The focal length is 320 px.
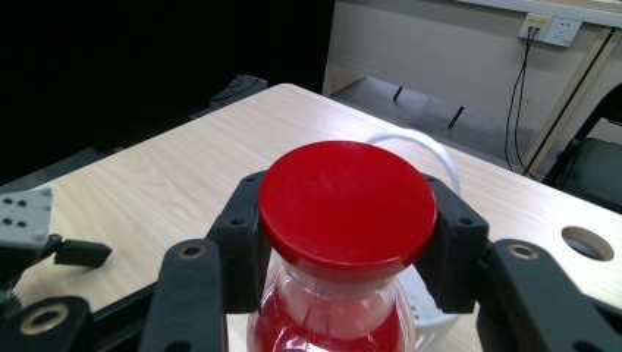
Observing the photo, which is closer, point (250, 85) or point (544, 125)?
point (544, 125)

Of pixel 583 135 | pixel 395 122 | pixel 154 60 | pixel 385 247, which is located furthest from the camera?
pixel 395 122

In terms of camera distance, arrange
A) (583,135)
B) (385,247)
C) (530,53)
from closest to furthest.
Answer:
(385,247), (583,135), (530,53)

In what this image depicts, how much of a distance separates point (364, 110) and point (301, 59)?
59.8 cm

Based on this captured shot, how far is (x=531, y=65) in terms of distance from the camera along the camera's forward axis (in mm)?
1243

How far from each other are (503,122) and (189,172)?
6.517 ft

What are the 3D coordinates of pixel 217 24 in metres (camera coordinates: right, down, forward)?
(-0.359, -0.587, 1.231)

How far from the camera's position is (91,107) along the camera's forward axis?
1.006 m

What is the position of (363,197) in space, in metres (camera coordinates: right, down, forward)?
(0.011, 0.005, 0.070)

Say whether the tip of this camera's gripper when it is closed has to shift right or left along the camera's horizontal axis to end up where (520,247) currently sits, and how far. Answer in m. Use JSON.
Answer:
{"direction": "right", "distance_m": 0.033}

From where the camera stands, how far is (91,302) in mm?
285

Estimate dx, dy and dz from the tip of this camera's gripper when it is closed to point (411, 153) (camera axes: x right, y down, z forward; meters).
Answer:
(0.146, -0.041, 0.375)

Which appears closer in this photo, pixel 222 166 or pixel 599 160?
pixel 222 166

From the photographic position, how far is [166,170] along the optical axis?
43.2cm

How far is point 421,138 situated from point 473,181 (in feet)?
0.853

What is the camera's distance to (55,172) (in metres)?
1.057

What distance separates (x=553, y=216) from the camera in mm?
393

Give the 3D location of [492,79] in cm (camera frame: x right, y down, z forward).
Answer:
(77.3, -40.7, 134.8)

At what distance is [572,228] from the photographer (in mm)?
380

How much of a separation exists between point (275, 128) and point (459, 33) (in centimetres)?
118.5

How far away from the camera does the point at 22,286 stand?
293mm

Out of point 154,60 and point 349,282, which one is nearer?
point 349,282

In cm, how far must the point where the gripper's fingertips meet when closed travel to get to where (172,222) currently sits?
30.4

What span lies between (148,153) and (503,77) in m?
1.394

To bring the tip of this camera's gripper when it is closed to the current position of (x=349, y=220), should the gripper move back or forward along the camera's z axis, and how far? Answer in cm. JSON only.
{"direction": "back", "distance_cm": 4.8}

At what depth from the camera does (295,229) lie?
0.206 ft

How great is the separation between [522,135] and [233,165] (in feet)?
4.972
